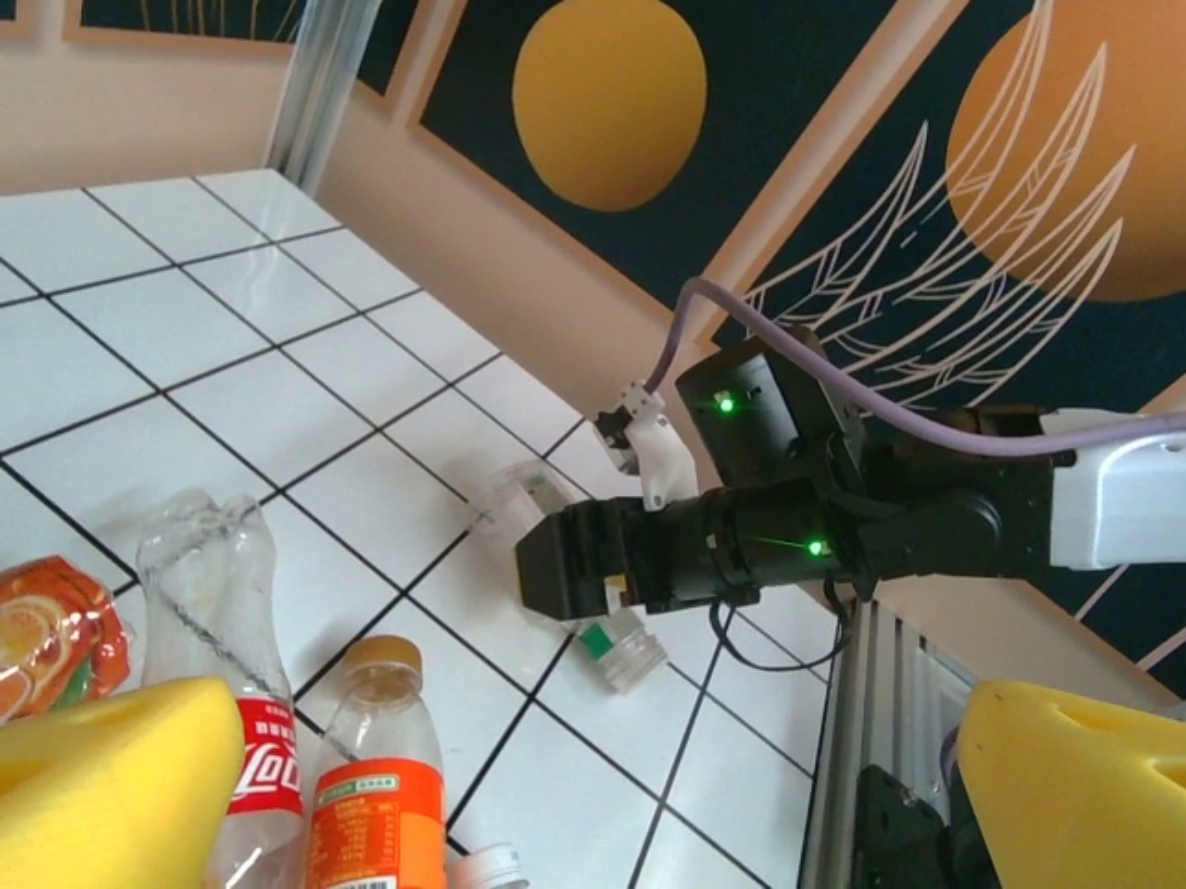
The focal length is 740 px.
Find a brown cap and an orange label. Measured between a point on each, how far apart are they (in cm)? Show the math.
Brown cap: pixel (377, 649), depth: about 36.4 cm
Orange label: pixel (377, 838), depth: about 28.7 cm
Offset in the image plane: about 5.8 cm
Depth offset = 36.4 - 28.7 = 7.7 cm
Distance = sqrt(offset in the image plane^2 + depth offset^2) = sqrt(5.8^2 + 7.7^2) = 9.6 cm
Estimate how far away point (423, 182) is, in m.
0.725
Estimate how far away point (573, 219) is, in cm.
68.9
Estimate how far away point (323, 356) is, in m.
0.562
